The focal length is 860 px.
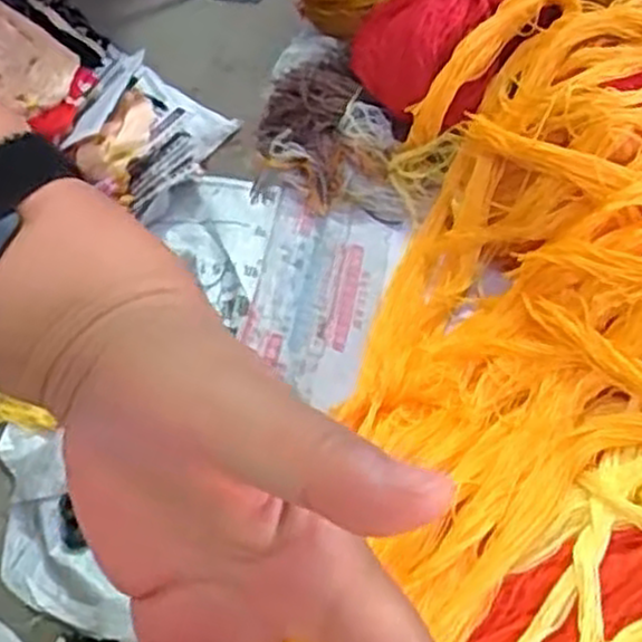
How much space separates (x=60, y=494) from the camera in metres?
1.144

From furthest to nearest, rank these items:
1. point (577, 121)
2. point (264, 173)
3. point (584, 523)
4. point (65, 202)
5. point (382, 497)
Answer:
point (264, 173), point (577, 121), point (584, 523), point (65, 202), point (382, 497)

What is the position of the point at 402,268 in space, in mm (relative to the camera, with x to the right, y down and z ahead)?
(54, -35, 562)

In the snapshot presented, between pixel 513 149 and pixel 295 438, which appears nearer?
pixel 295 438

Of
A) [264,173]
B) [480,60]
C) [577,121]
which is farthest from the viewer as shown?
[264,173]

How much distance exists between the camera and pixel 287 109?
23.82 inches

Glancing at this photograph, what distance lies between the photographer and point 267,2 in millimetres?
1468

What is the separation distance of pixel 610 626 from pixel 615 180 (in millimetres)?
227

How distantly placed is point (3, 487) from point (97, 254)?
3.523ft

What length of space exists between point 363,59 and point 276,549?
0.431 metres

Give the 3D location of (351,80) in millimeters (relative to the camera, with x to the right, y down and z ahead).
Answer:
(21, -170, 592)

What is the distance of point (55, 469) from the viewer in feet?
3.775

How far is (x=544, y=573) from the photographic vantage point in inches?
16.44

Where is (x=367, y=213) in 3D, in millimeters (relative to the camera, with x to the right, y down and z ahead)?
(32, -74, 583)

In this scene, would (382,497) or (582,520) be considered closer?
(382,497)

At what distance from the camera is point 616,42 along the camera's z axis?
1.644 feet

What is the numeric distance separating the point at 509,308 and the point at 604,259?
0.222 ft

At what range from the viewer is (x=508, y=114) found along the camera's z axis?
1.681 feet

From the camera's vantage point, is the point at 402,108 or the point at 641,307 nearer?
the point at 641,307

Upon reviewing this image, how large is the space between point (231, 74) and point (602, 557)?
1.302m

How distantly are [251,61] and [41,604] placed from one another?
0.938 meters

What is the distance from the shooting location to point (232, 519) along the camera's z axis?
0.217 metres

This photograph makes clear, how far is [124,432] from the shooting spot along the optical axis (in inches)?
9.01
